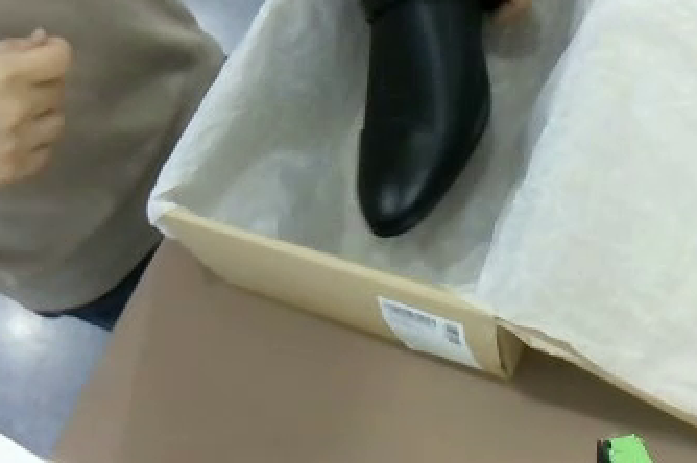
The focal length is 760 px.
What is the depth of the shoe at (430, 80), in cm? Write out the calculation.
True span ≈ 7.9 cm
Edge pixels: (369, 72), (490, 88)
Span in the image = √((490 - 369)² + (88 - 72)²) = 122 px
Distance = focal length · true span / span in the image = 760 · 7.9 / 122 = 49.2 cm
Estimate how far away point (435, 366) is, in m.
0.474
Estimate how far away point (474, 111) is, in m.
0.470
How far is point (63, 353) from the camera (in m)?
1.672
